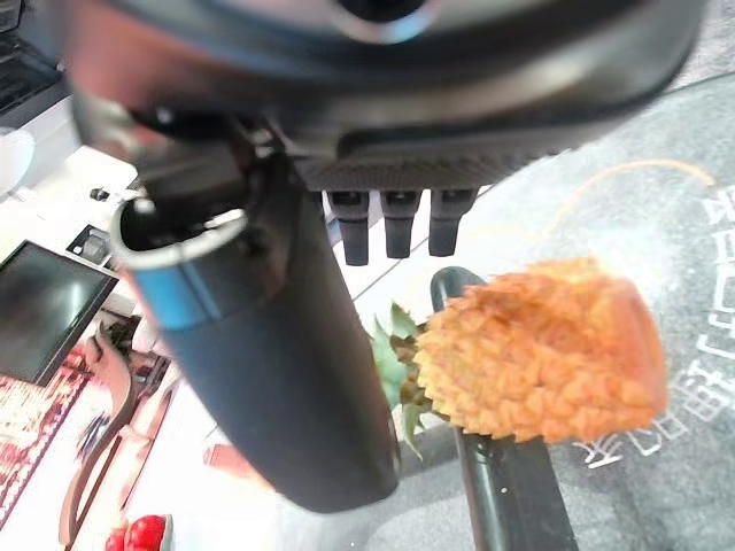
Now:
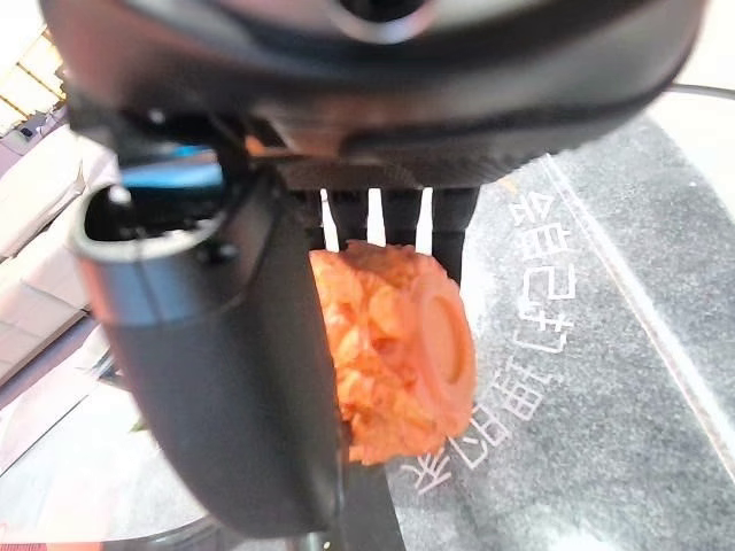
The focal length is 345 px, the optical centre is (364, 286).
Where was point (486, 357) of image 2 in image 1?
[666, 359]
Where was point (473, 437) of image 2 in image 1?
[647, 430]
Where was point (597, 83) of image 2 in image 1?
on the gripper
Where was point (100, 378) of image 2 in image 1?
hidden
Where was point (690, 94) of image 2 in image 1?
out of view
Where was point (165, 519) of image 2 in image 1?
hidden
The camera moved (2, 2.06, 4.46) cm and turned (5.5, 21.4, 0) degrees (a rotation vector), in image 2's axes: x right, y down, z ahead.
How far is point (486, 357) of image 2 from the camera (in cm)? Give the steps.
In image 1: (666, 359)
Lens distortion: small
Without the rotation = (666, 359) rotated by (-5.5, -21.4, 0) degrees = (492, 376)
Disparity in y = 376 - 357 = 19 px
Pixels from centre = 376 - 286 = 90 px
Depth = (focal length · move down - pixels from centre · move ahead) / disparity = (345 · 2.06 - 90 · 4.46) / 19 = (710.7 - 401.4) / 19 = 309.3 / 19 = 16.3 cm
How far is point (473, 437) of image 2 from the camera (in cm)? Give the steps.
In image 1: (647, 430)
Lens distortion: small
Without the rotation = (647, 430) rotated by (-5.5, -21.4, 0) degrees = (482, 438)
Disparity in x = 482 - 473 = 9 px, too small to triangulate
Depth ≈ 14.6 cm
